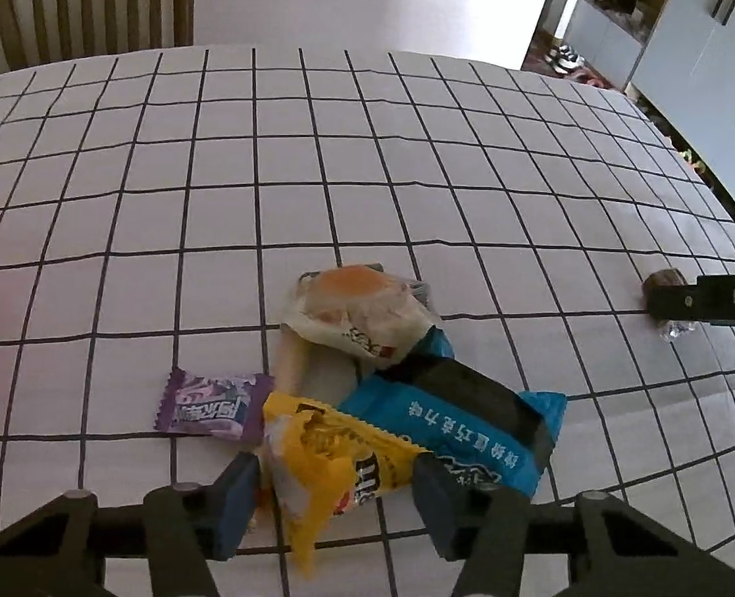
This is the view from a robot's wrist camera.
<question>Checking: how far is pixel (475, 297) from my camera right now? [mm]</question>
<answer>232</answer>
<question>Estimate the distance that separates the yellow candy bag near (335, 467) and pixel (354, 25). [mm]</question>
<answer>1011</answer>
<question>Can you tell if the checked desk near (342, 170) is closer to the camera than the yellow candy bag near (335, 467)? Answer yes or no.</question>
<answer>no</answer>
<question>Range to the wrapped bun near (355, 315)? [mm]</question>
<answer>175</answer>
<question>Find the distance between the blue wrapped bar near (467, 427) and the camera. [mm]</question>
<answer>153</answer>
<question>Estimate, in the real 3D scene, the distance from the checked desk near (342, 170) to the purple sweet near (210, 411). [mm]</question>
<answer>160</answer>
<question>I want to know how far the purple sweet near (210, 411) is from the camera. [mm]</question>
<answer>164</answer>
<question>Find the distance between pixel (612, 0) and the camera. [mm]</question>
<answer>2001</answer>
